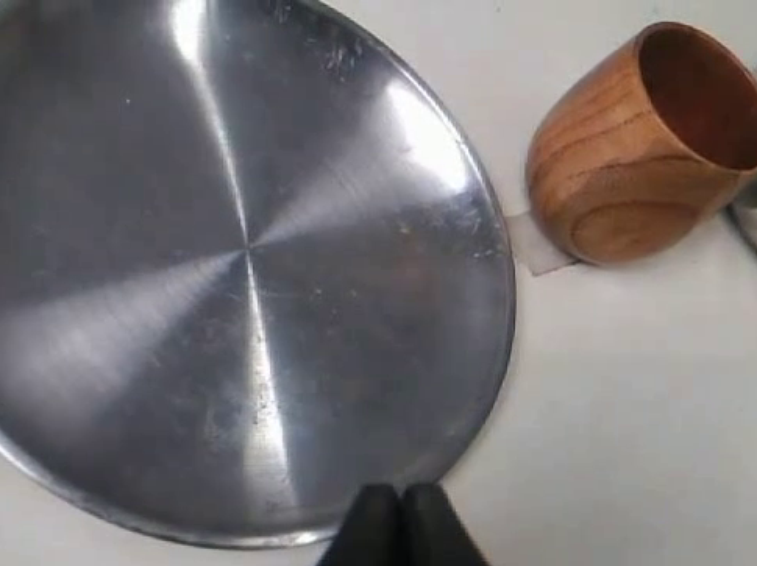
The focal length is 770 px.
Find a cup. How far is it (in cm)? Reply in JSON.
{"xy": [651, 144], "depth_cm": 26.7}
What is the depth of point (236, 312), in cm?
25.0
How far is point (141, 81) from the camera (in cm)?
25.8
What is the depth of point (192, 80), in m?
0.267
